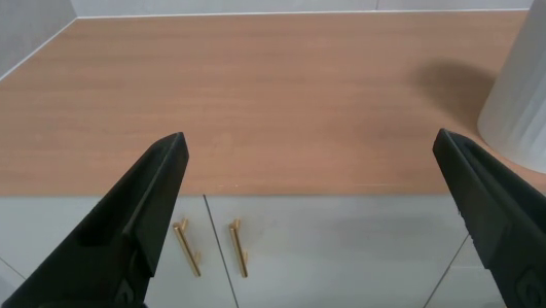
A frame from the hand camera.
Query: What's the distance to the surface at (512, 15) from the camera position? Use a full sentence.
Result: Seen from the camera, the surface at (512, 15) lies at a depth of 31.2 in.
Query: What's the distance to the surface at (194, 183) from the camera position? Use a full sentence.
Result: Seen from the camera, the surface at (194, 183) lies at a depth of 16.6 in.
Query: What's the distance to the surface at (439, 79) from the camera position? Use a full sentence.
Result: Seen from the camera, the surface at (439, 79) lies at a depth of 22.9 in.
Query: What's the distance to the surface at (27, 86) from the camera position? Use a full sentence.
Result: Seen from the camera, the surface at (27, 86) lies at a depth of 24.5 in.
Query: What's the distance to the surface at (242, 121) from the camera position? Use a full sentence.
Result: Seen from the camera, the surface at (242, 121) lies at a depth of 20.2 in.
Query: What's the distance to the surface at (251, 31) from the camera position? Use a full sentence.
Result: Seen from the camera, the surface at (251, 31) lies at a depth of 30.1 in.
